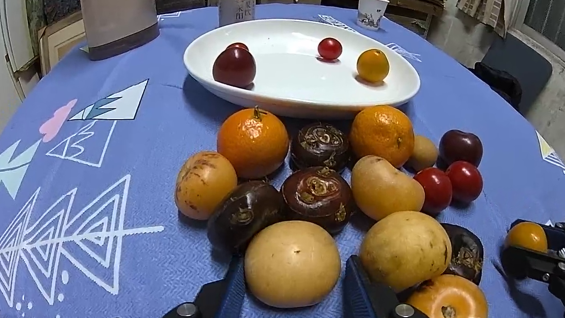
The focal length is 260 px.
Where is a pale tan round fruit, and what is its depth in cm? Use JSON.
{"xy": [292, 263], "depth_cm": 10.1}
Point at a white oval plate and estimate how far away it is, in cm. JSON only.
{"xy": [296, 107], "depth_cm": 16.9}
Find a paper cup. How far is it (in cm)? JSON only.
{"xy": [373, 12], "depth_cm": 44.4}
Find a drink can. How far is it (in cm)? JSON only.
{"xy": [236, 6], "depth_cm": 32.5}
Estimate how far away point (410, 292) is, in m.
0.106
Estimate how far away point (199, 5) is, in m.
1.012
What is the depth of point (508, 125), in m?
0.282
